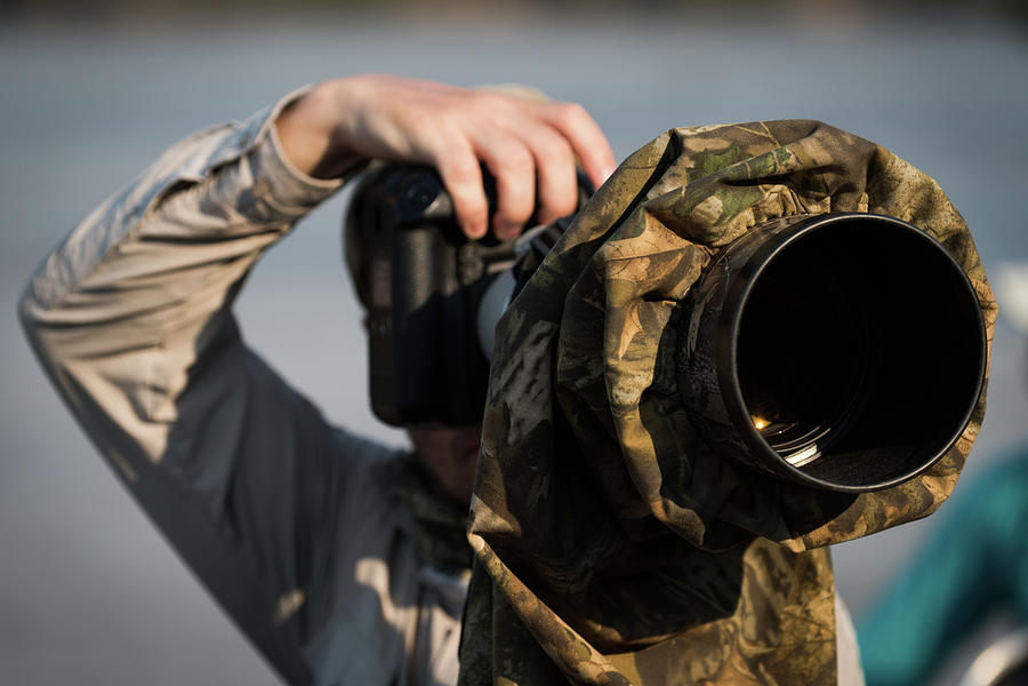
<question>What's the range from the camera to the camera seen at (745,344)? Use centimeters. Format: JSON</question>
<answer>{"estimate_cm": 91.0}</answer>
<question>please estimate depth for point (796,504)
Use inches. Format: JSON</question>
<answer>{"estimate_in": 35.3}</answer>
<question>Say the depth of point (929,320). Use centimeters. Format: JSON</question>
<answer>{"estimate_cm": 88.5}</answer>
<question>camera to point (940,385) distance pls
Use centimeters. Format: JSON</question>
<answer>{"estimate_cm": 87.9}</answer>
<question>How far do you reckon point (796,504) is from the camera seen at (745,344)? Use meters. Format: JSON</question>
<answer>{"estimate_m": 0.096}</answer>
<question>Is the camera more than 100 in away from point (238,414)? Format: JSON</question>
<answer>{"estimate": false}</answer>
